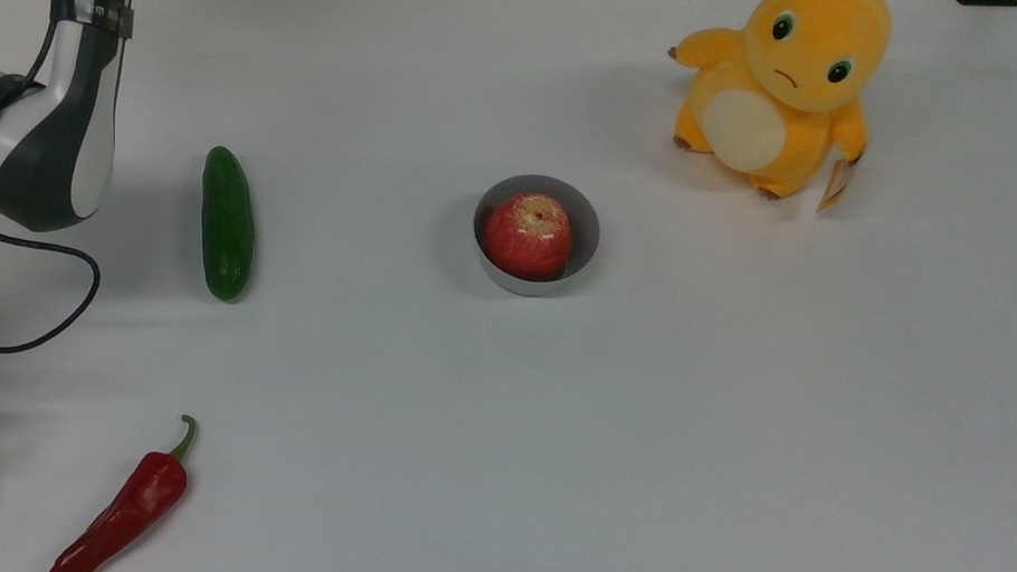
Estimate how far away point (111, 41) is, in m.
0.711
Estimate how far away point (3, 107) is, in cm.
69.8
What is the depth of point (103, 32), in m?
0.699
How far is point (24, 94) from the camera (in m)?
0.707
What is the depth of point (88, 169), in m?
0.715
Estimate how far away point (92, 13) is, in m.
0.690
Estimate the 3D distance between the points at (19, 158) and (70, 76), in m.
0.068
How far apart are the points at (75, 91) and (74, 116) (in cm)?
1.8
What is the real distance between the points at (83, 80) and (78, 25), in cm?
3.7
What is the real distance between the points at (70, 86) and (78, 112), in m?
0.019
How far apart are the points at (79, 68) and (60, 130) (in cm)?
4.5
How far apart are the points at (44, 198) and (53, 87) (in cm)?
7.8
